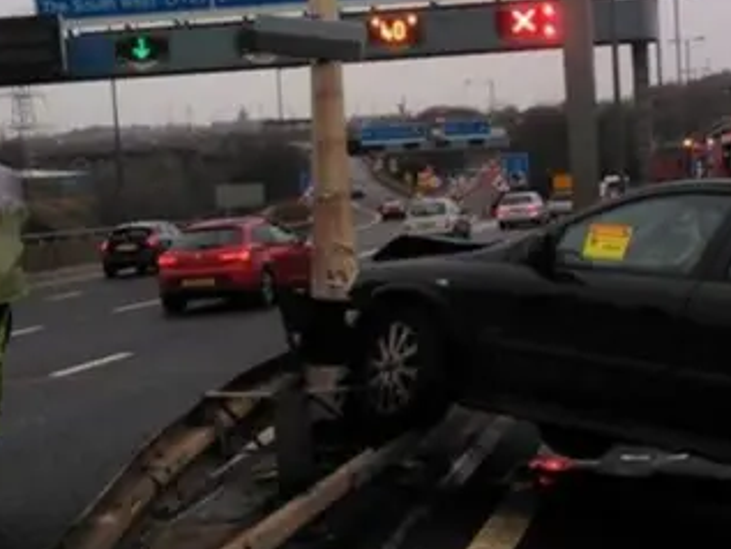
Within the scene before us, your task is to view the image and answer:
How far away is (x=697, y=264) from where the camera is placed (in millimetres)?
6774

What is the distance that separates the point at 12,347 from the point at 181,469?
496 inches

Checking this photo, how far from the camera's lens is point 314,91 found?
12.2 m

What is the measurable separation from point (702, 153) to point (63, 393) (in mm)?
30153

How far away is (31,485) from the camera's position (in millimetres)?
8635

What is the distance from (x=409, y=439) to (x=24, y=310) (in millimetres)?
20318

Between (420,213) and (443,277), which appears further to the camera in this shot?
(420,213)

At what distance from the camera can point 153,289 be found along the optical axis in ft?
104

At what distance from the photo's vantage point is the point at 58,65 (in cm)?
1153

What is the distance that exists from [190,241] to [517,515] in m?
17.3

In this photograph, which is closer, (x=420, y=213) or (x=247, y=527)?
(x=247, y=527)

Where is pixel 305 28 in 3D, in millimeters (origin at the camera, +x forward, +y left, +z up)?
(8882, 357, 1466)

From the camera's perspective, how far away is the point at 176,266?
77.9 ft

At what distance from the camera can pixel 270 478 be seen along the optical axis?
7.11 meters

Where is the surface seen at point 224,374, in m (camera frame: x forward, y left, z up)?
(14.14, 1.32, -0.94)

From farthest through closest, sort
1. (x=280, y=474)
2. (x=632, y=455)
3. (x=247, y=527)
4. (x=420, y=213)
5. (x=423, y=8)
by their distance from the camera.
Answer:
(x=420, y=213)
(x=423, y=8)
(x=632, y=455)
(x=280, y=474)
(x=247, y=527)

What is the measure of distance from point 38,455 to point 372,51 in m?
22.9

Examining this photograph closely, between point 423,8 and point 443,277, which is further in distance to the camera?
point 423,8

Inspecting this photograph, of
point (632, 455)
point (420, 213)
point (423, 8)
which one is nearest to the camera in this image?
point (632, 455)

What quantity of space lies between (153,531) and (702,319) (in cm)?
254

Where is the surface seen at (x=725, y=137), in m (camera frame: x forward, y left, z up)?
(34.76, -8.52, 3.25)

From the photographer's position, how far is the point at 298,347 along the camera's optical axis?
27.2 feet

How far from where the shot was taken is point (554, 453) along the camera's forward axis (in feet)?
28.1
